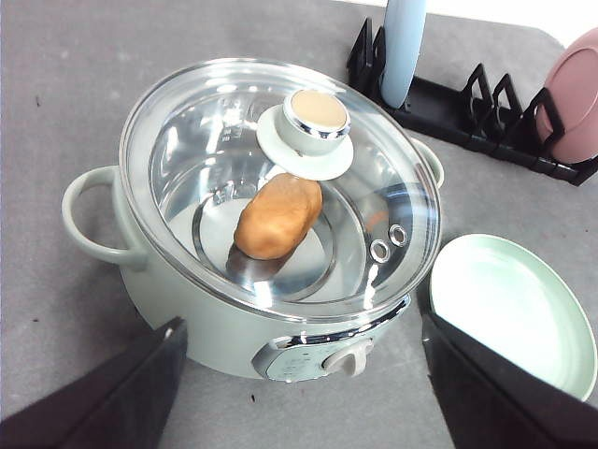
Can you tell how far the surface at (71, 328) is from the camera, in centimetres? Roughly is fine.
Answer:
Around 34 cm.
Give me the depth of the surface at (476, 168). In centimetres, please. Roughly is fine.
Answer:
Maybe 63 cm.
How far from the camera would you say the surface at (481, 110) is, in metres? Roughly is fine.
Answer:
The surface at (481, 110) sits about 0.67 m away.
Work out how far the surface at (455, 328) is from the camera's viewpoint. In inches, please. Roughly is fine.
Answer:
The surface at (455, 328) sits about 5 in away.
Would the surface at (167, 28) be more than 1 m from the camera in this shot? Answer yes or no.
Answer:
no
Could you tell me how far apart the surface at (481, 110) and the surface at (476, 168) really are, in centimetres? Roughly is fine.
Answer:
Roughly 10 cm.
